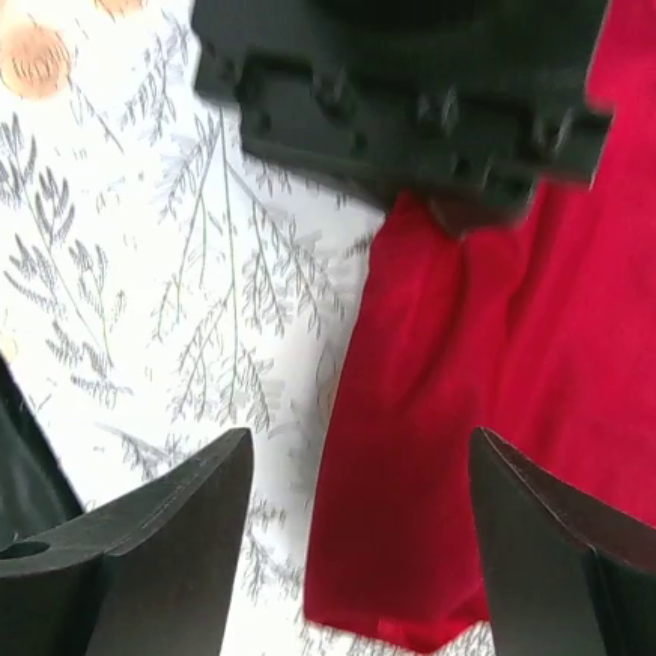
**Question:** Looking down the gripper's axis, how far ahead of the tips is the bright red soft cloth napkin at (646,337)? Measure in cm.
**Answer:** 5.9

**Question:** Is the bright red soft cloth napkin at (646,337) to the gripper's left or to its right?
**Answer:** right

